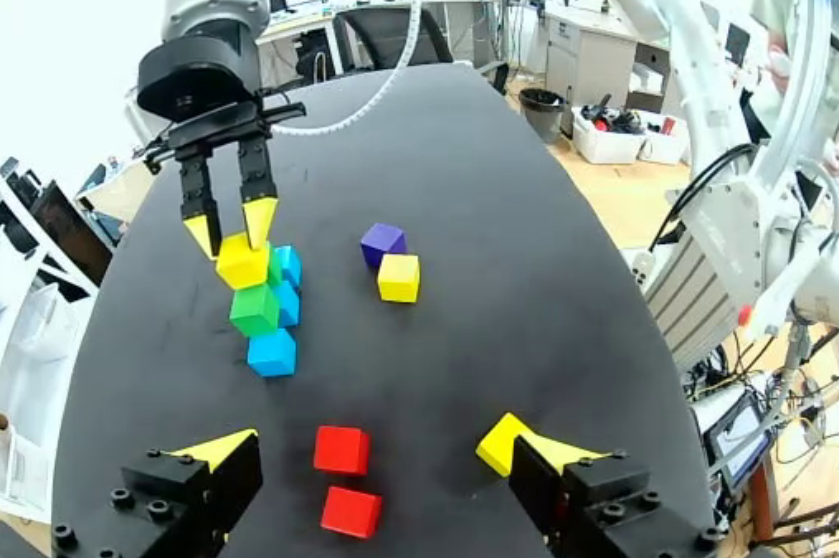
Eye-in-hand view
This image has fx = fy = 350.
Which wording, farther from or closer to, turns 'the red cube located at 352,512 is ___ the lens than the purple cube located at 385,240' into an incorrect statement? Answer: Farther from
If someone wrongly assumed the red cube located at 352,512 and the purple cube located at 385,240 were equally far from the camera, would they overestimate or underestimate how big the red cube located at 352,512 is compared with the purple cube located at 385,240? Answer: Overestimate
If the robot turns its camera a little to the left, does the blue cube located at 271,352 move toward the middle of the view? Answer: Yes
